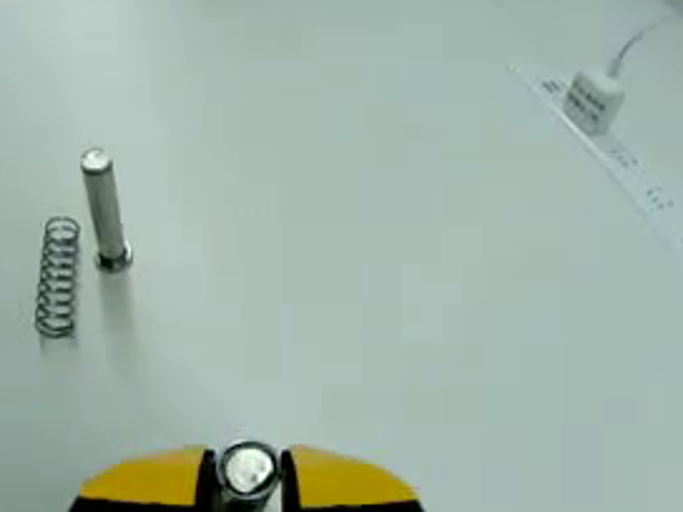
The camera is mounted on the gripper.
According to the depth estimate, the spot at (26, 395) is sixteen centimetres from the camera.
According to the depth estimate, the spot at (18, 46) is twenty-nine centimetres from the camera.
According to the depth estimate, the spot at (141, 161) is twenty-five centimetres from the camera.
